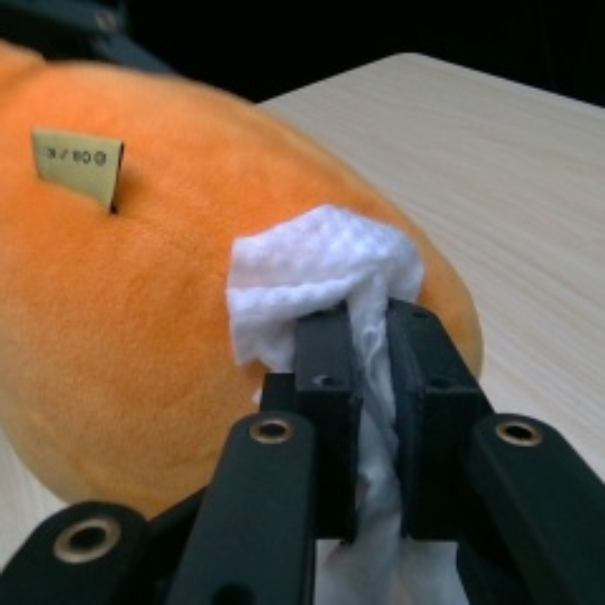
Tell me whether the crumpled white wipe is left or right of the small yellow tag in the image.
Right.
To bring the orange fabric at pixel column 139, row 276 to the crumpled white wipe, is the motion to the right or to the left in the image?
Right.
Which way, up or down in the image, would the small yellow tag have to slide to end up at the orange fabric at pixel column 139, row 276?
Down.
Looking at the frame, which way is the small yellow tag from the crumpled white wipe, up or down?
Up.
